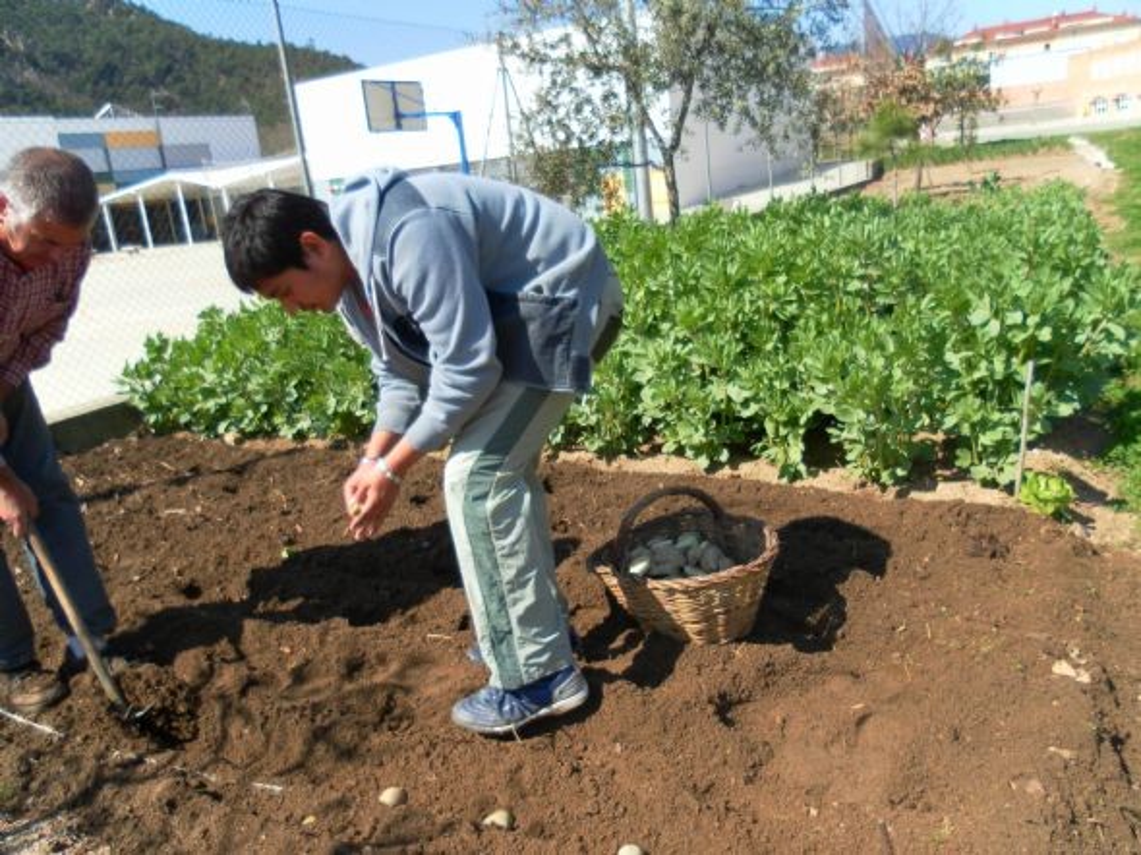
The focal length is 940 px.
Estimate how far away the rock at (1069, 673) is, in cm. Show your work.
Edges: (1051, 665), (1092, 678)
Physical size ≈ 13.0 cm
Size in pixels = √((1092 − 1051)² + (678 − 665)²) = 43 px
Depth = focal length × physical size ÷ size in pixels = 940 × 13.0 ÷ 43 = 284.2 cm
